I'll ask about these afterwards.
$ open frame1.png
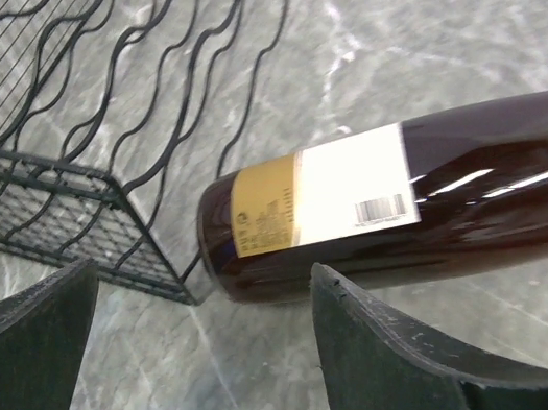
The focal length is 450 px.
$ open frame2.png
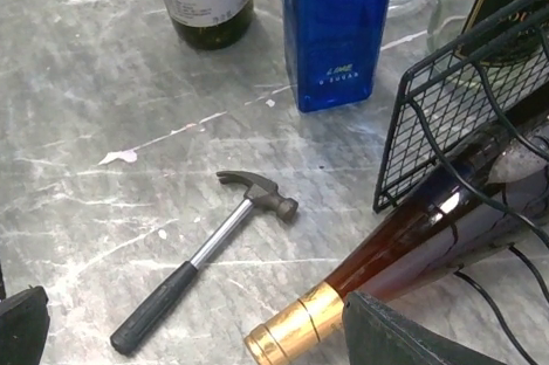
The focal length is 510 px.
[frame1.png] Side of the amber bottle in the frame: right.
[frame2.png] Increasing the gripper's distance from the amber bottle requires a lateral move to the left.
